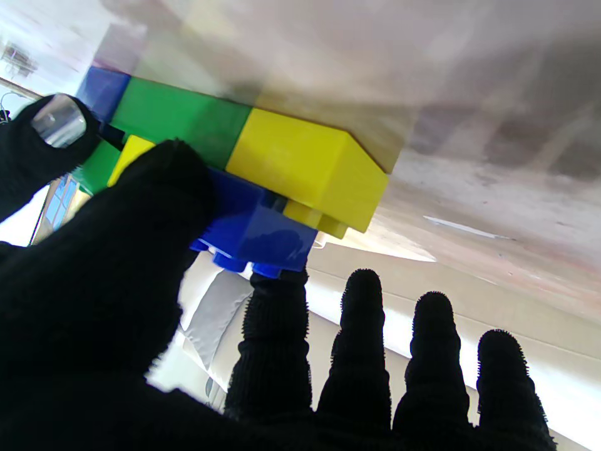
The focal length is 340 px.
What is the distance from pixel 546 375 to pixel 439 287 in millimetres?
156

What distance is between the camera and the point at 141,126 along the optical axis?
4.58 inches

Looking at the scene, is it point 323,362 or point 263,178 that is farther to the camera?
point 323,362

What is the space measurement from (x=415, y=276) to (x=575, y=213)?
1.452ft

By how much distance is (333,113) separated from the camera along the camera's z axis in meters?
0.074

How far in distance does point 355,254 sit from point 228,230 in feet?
1.697

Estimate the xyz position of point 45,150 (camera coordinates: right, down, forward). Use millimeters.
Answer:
(-81, -24, 119)

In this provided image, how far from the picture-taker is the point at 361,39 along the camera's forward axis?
4.3 centimetres

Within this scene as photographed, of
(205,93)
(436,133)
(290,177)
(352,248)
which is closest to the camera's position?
(436,133)

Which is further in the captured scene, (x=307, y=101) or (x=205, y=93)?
(x=205, y=93)

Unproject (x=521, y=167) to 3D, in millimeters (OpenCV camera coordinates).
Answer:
(39, -10, 57)

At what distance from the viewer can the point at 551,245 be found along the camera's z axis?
0.100 m

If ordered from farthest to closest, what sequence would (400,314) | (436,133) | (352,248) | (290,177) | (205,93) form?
(352,248) → (400,314) → (205,93) → (290,177) → (436,133)

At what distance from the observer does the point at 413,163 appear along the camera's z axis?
8.3 cm

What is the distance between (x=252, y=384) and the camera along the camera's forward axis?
0.357ft

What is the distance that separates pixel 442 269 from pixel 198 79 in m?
0.447

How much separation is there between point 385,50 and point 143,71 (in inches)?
3.52

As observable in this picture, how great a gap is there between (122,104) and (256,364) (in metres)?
0.098

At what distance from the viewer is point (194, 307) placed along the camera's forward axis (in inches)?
32.13

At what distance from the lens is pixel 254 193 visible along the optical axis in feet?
0.269

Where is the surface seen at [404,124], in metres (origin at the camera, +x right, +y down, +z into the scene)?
(0.019, -0.019, 0.062)

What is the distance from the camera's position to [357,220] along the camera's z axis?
92 millimetres

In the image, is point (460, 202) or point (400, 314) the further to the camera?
point (400, 314)
